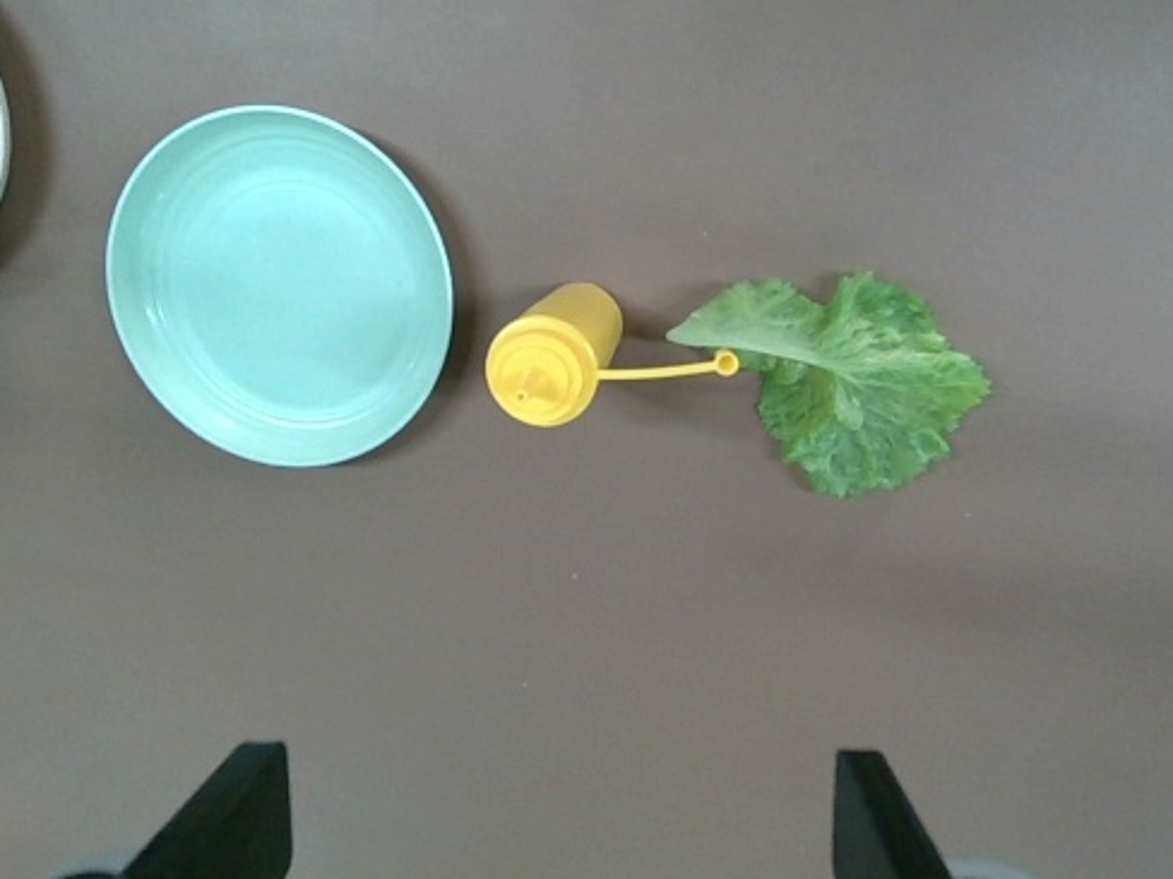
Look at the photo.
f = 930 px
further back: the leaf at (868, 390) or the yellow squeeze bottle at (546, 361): The leaf.
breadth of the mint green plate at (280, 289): 197 millimeters.
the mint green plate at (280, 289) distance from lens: 531 millimeters.
